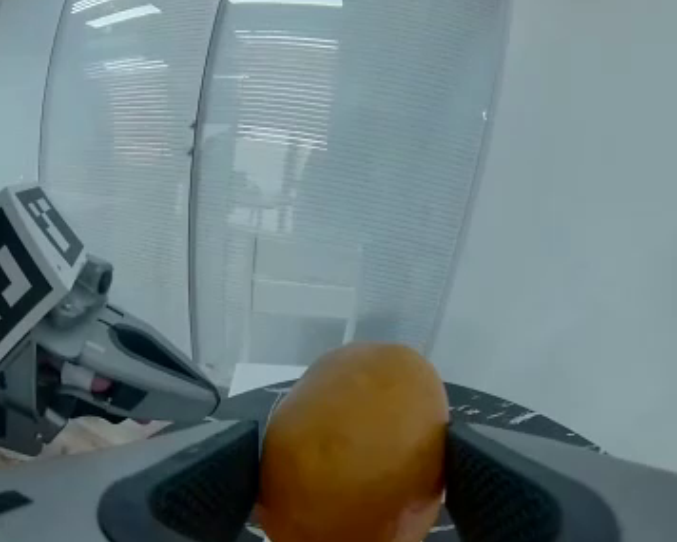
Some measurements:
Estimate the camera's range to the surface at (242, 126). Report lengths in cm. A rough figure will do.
102 cm from the camera.

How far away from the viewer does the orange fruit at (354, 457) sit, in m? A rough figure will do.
Depth: 0.07 m.

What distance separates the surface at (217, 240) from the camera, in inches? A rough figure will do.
About 46 in.

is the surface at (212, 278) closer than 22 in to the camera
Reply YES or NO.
NO

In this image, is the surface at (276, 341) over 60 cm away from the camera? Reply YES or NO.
YES

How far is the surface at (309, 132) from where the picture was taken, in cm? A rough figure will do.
The depth is 101 cm.

